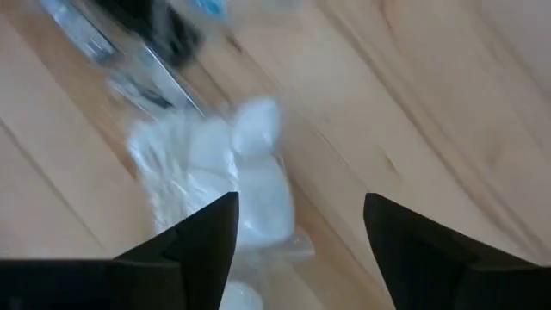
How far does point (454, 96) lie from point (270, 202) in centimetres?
12.4

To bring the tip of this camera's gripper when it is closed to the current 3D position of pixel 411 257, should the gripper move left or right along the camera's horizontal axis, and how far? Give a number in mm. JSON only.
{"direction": "right", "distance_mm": 26}

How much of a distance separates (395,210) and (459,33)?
0.449 feet

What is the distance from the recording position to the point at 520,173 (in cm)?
16.2

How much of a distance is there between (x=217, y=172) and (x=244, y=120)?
2.9 cm

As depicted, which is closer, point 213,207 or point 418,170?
point 213,207

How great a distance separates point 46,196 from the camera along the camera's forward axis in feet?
0.575

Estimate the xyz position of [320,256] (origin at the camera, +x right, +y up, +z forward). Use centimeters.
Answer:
(2.7, -6.1, 16.8)

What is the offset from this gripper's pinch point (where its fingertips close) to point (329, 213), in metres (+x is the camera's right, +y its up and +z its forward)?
(0.022, -0.016, 0.058)

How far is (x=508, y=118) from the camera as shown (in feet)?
0.531

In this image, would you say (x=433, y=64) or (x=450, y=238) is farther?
(x=433, y=64)

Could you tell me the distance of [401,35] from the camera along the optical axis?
0.164 meters

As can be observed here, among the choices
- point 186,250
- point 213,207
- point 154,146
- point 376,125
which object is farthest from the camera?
point 376,125

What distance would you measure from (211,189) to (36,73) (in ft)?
0.462

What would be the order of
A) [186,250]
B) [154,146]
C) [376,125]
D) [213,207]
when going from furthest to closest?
[376,125]
[154,146]
[213,207]
[186,250]

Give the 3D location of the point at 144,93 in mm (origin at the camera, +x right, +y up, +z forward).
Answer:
(-80, 38, 169)

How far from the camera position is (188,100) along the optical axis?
16.9 cm

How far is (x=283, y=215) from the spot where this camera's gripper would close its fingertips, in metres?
0.039

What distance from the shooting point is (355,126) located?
0.166 m

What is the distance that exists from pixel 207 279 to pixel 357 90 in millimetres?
135

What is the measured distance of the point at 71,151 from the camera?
17.4 centimetres

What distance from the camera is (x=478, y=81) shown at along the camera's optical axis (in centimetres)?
16.2

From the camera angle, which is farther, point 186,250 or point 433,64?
point 433,64

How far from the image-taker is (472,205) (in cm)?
16.4

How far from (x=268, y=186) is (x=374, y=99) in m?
0.083

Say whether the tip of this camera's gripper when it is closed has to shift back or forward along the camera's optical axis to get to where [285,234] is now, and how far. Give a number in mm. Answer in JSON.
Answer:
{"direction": "forward", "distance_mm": 38}

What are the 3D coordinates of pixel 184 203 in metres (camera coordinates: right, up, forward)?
(-0.048, -0.025, 0.146)
